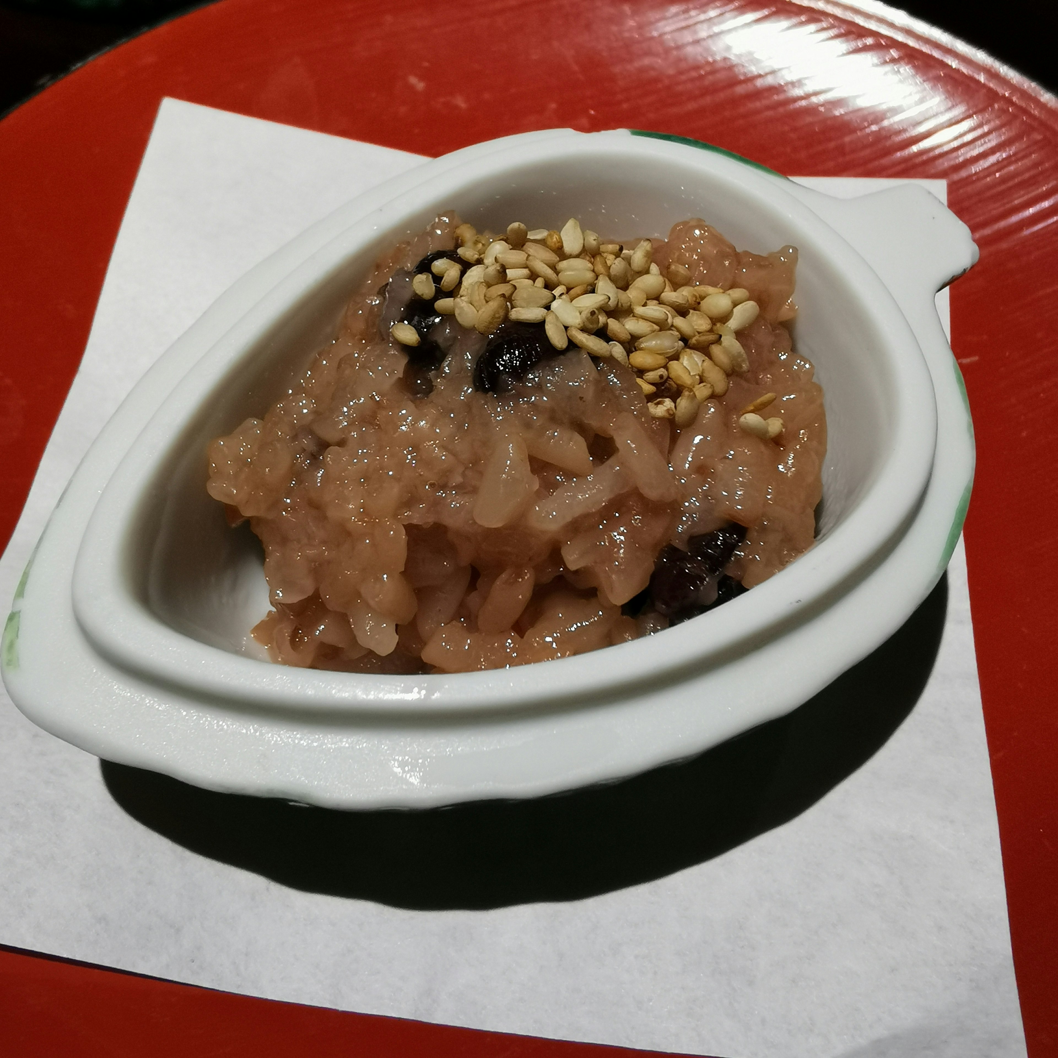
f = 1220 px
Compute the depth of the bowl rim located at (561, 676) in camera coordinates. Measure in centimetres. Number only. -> 10.2
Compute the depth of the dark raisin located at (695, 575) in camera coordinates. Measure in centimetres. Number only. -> 11.5
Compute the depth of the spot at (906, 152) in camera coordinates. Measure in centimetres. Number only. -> 16.6
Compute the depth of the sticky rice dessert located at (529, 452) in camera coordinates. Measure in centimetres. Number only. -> 11.4
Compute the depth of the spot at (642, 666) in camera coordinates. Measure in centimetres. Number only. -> 10.2
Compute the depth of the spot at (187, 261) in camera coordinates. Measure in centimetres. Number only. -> 15.5
